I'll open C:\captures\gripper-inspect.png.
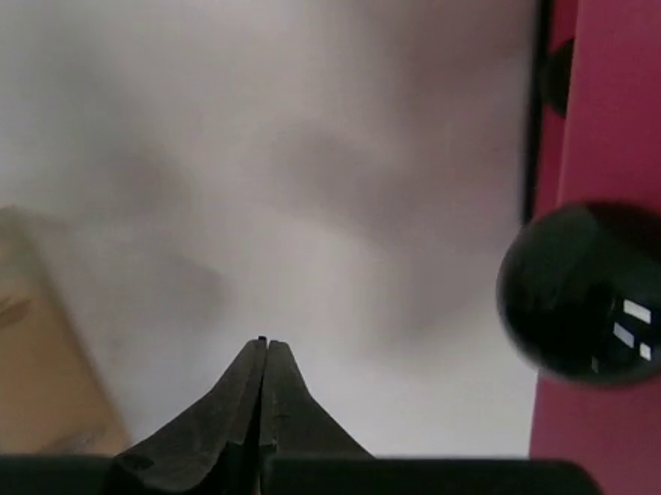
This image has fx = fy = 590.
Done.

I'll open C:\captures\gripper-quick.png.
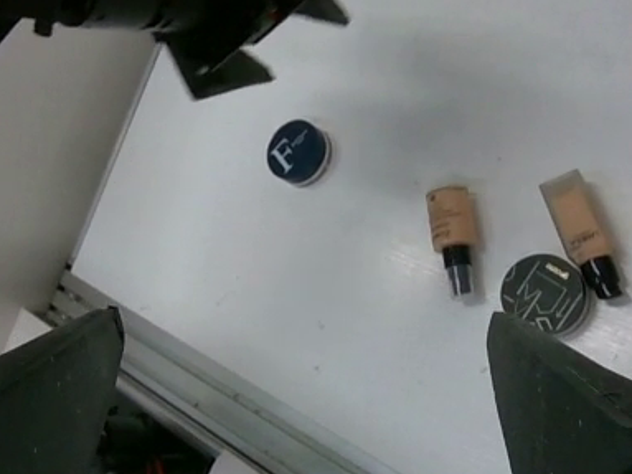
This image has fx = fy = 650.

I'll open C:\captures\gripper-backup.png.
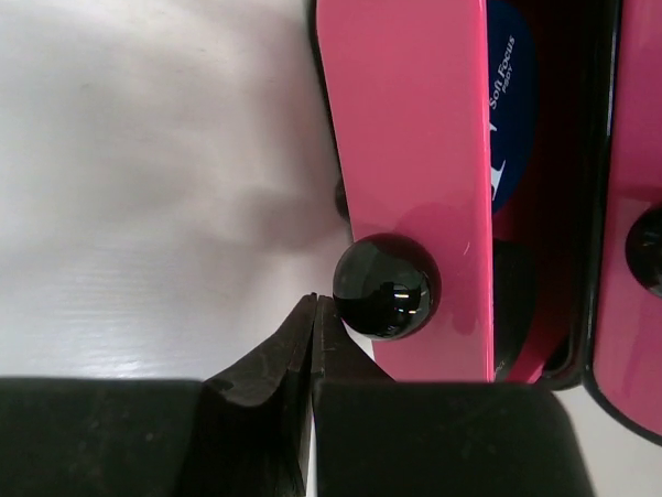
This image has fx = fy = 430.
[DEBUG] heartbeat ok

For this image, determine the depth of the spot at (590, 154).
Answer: about 138 millimetres
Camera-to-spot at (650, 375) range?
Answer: about 159 millimetres
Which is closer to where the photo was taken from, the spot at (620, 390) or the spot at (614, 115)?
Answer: the spot at (614, 115)
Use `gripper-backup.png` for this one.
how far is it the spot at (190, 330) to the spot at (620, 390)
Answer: about 179 millimetres
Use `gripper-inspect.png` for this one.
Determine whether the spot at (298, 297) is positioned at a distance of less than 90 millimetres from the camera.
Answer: no
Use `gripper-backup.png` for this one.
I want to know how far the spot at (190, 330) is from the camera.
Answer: about 185 millimetres
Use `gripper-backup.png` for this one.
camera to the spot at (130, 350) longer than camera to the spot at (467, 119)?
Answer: yes
